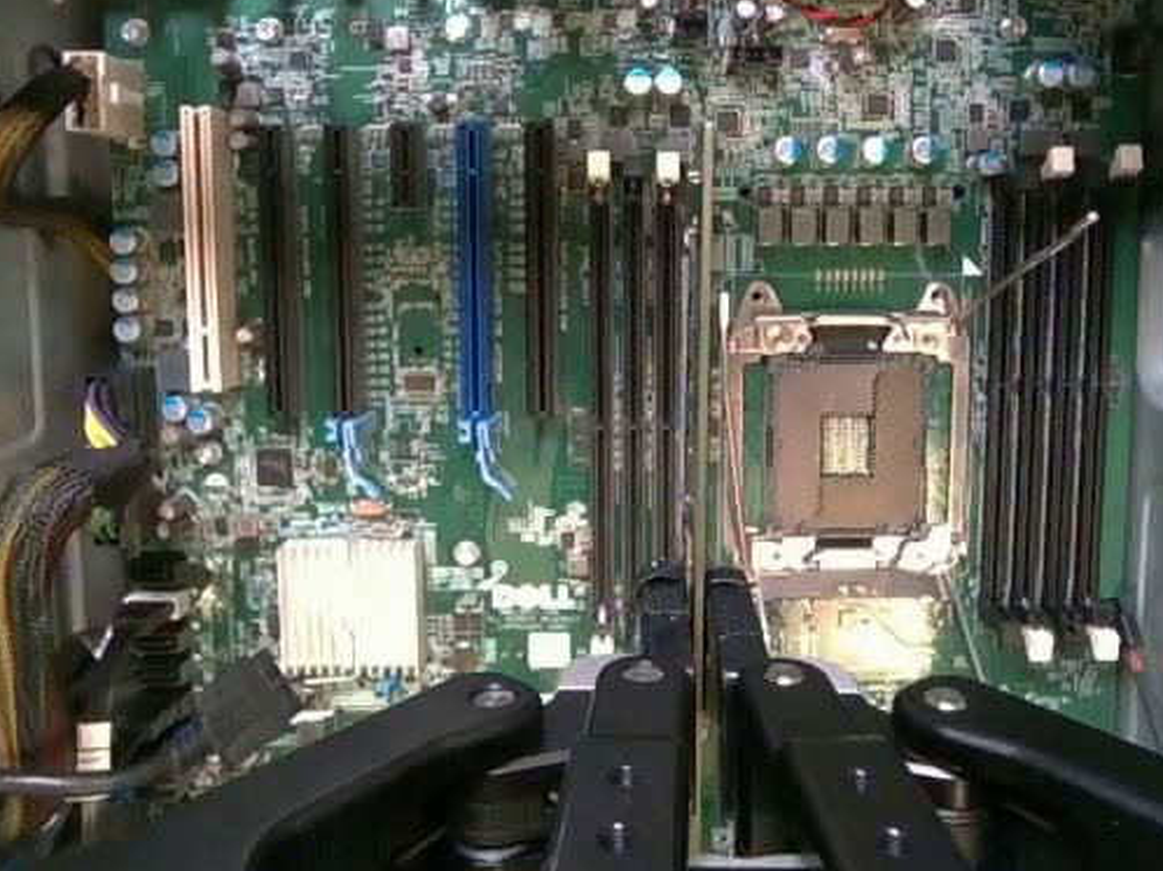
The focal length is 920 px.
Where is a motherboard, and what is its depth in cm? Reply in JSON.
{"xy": [528, 295], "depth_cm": 28.6}
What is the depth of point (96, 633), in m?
0.294
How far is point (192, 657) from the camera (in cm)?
30.1
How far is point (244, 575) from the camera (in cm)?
29.9
